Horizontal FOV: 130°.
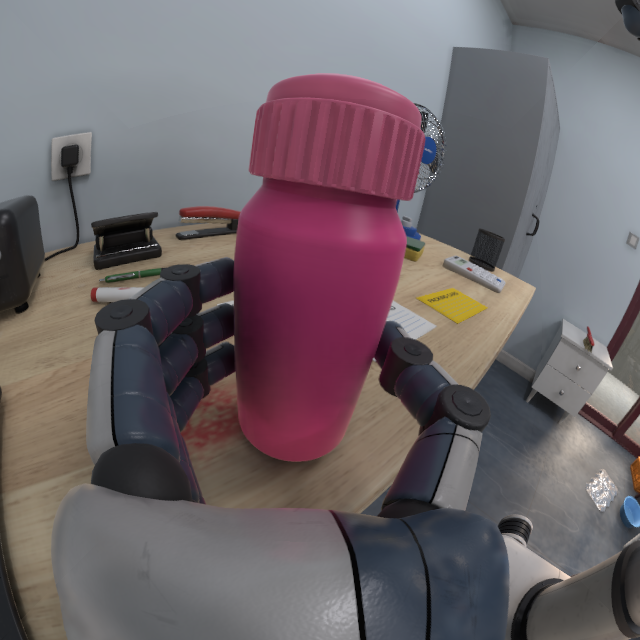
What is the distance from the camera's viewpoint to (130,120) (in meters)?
0.362

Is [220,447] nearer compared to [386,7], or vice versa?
[220,447]

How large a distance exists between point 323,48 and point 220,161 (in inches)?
17.17

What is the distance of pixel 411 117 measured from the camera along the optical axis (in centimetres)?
7.0

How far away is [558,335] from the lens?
4.605 ft

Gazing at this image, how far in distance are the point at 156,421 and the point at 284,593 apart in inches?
1.49

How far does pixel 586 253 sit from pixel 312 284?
7.070ft

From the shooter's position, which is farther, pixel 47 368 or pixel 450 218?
pixel 450 218

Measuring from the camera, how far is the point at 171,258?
39.3 cm

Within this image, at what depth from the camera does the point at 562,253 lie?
1383 millimetres

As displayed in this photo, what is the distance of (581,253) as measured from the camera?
1273 mm

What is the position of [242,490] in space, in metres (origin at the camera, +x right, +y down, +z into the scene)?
(-0.043, 0.095, 0.134)

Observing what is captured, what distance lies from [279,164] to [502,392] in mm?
2038

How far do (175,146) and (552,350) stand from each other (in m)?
2.074

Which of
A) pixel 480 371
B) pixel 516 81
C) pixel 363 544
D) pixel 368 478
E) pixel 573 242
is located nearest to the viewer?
pixel 363 544

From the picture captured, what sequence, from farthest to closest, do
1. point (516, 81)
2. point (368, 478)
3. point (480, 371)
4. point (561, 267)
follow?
point (561, 267), point (516, 81), point (480, 371), point (368, 478)

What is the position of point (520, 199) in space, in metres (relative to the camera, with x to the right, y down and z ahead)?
(0.783, -0.470, 0.841)

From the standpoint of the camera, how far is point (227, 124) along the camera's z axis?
50.2 centimetres

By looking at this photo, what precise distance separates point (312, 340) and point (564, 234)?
213.9 cm

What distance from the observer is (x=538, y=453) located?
3.769ft

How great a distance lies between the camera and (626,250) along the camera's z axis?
1000 mm

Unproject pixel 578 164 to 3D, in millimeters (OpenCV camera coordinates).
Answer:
(1699, -1022, 1095)
